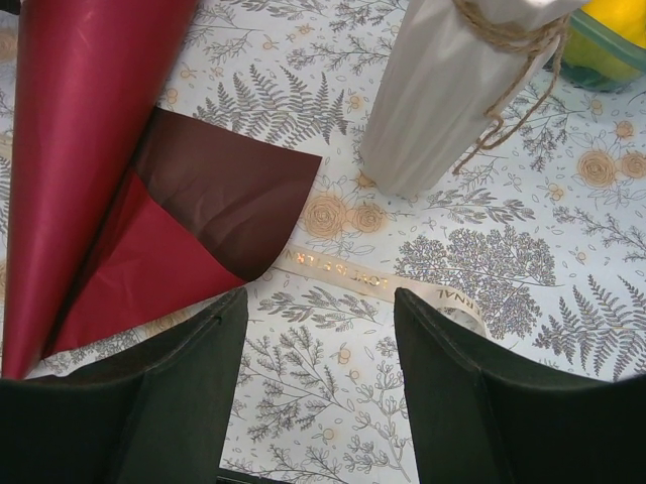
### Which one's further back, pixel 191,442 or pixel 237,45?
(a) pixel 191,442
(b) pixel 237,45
(b)

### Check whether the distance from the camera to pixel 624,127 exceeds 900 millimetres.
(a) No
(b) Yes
(a)

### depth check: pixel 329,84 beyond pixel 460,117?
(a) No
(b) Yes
(b)

